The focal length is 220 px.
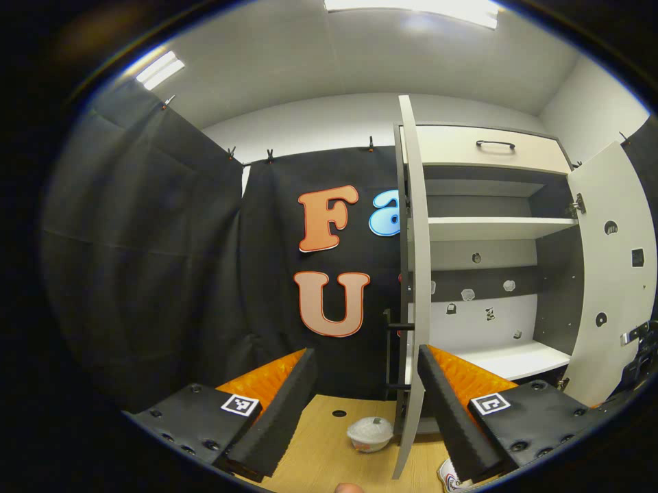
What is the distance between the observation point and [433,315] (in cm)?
61.5

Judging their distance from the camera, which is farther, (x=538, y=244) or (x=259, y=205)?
(x=259, y=205)

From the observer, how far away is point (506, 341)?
51.4cm

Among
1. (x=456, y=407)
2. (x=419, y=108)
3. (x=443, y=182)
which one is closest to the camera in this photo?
(x=456, y=407)

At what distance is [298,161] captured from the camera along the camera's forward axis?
1.10 m

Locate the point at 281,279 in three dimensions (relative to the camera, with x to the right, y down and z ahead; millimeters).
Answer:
(-229, 172, 1013)

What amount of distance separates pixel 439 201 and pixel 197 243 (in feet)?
3.10

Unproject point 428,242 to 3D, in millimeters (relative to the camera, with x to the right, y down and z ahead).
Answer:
(108, -6, 222)

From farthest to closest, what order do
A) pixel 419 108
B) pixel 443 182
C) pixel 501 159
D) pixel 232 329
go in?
1. pixel 419 108
2. pixel 232 329
3. pixel 443 182
4. pixel 501 159

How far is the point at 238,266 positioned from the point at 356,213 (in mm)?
656

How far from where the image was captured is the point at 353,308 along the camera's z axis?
0.89m

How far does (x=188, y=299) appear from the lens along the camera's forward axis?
2.283 feet

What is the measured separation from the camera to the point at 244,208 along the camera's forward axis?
1098 mm

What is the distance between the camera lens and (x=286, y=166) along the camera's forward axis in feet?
3.64

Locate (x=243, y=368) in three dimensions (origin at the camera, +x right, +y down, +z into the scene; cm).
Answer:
(-41.9, 62.1, 80.7)

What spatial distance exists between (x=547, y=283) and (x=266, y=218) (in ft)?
3.98

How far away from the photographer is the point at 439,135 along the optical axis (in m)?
0.47

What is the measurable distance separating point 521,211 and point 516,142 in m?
0.30

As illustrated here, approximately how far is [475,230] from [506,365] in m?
0.45

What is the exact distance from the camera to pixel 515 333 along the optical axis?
0.50 metres

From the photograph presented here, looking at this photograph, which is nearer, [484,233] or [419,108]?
[484,233]

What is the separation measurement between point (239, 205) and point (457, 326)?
3.950 feet

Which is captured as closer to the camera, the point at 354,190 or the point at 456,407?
the point at 456,407
